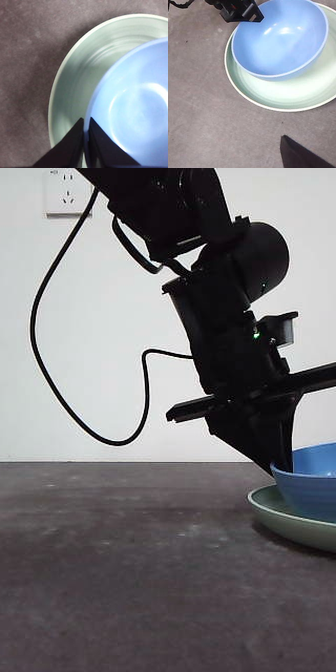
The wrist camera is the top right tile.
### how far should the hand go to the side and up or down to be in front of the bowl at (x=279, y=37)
You'd go 3.7 inches to the right and 0.6 inches up.

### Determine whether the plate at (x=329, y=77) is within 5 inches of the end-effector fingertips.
no

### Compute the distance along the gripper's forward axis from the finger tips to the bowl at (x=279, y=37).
Roughly 11.0 inches.

